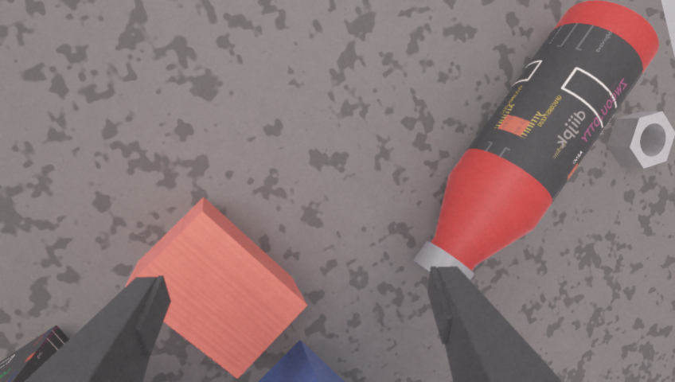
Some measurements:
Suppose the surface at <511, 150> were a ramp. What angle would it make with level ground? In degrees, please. 47
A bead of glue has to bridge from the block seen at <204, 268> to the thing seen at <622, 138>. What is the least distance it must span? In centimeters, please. 22
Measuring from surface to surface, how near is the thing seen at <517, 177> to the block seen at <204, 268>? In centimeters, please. 6
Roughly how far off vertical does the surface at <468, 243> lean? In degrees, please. 60
